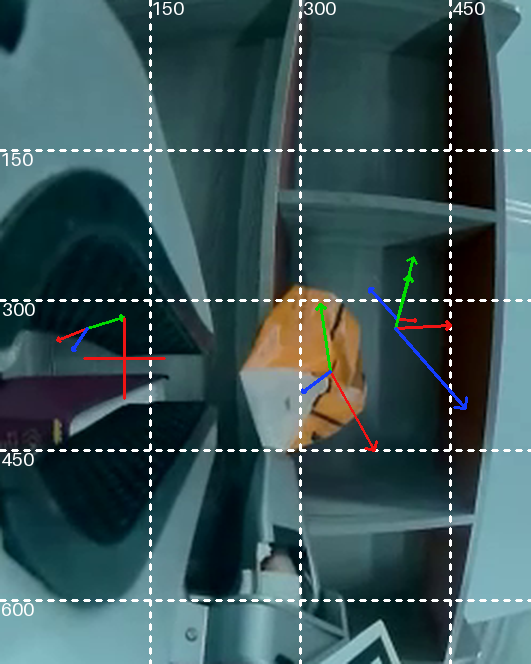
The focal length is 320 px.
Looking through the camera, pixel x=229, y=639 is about 99 mm away.
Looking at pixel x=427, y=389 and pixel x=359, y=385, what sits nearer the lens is pixel x=359, y=385.
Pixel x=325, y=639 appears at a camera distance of 108 mm.
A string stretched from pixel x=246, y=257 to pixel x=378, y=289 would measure 172 mm.
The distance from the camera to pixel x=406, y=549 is 391 mm.
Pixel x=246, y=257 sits 412 mm from the camera.
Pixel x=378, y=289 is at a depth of 394 mm.
